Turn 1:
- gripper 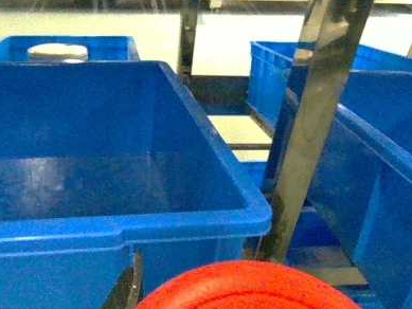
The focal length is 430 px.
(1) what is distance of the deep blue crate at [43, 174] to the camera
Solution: 0.690 metres
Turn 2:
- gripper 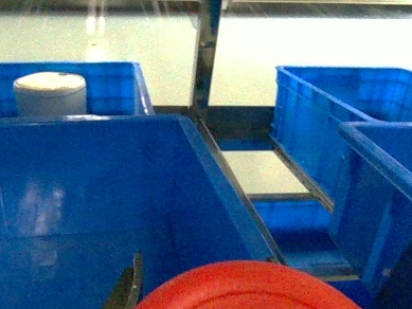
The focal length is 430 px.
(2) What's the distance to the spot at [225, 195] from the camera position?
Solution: 0.386 metres
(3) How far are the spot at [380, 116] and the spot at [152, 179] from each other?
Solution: 0.745 metres
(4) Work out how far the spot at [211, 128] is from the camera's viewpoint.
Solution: 1.026 metres
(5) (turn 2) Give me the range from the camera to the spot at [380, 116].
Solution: 1.109 metres
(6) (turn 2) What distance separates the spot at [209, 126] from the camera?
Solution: 1.022 metres
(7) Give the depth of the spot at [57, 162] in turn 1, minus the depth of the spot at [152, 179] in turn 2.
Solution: 0.152 metres
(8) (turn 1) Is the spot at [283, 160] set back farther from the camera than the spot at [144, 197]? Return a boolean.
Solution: False
